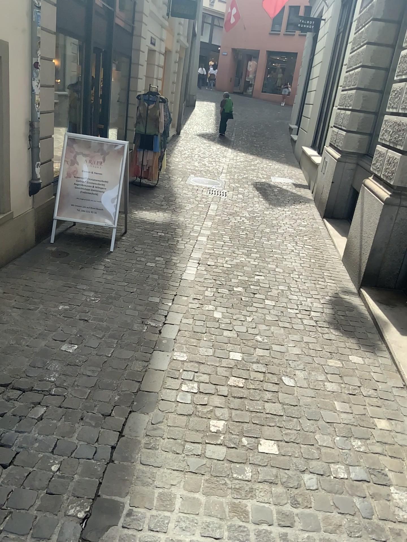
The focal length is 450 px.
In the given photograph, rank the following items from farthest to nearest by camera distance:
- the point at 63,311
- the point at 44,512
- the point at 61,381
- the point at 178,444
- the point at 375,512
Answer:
the point at 63,311
the point at 61,381
the point at 178,444
the point at 375,512
the point at 44,512

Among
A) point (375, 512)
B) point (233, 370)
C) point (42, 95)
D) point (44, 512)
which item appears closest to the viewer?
point (44, 512)

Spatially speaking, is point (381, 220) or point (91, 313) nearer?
point (91, 313)

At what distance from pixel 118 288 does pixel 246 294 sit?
3.72ft

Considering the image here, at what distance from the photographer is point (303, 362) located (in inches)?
121

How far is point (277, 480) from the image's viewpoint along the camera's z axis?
2.05 meters

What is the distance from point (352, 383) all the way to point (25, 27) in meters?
3.62

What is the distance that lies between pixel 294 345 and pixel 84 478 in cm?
183

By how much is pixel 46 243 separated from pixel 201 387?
8.78 feet

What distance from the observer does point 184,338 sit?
3.19 m

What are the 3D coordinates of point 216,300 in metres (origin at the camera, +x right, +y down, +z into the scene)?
(0.12, 0.31, 3.88)

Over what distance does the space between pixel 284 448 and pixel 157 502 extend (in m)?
0.72

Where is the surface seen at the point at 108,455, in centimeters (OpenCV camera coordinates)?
(-43, 87, 206)

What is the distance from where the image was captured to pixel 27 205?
4.14 m

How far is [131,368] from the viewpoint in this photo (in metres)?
2.74

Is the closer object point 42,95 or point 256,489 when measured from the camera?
point 256,489

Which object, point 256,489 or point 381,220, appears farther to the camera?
point 381,220

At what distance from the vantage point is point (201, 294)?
396 cm

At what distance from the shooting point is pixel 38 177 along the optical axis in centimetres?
430

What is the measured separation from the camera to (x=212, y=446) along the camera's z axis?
2207mm

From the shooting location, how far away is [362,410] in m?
2.61

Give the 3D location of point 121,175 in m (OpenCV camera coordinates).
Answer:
(-0.87, -0.95, 4.77)

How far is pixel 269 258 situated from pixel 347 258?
825mm
